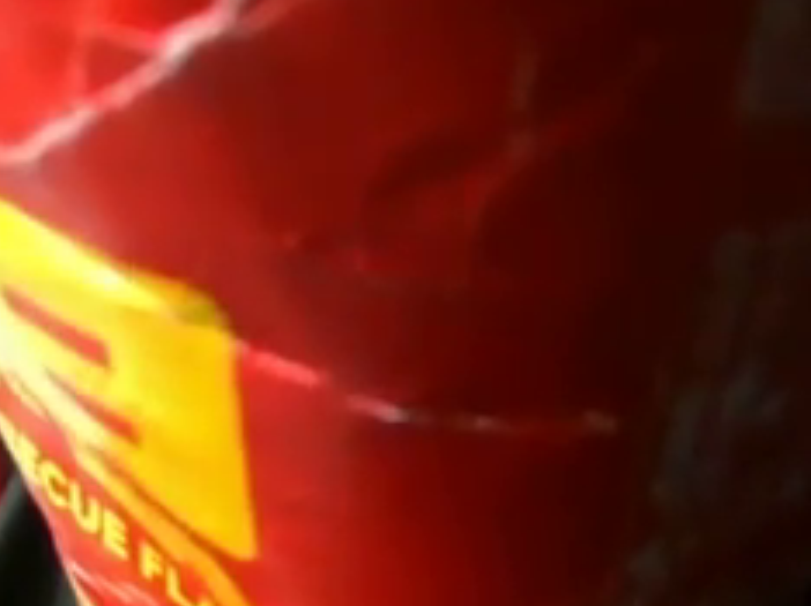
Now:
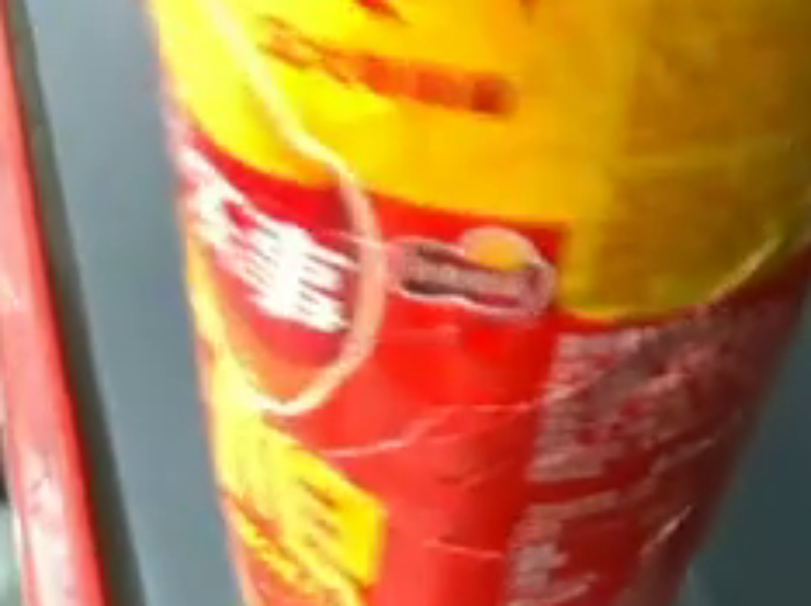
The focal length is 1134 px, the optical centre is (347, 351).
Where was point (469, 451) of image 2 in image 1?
moved
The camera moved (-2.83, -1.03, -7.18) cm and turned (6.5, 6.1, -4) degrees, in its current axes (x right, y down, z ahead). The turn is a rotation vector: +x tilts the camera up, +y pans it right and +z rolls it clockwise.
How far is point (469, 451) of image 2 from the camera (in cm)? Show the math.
Same point in image 1: it moved, so can't triangulate
Depth ~ 10.1 cm
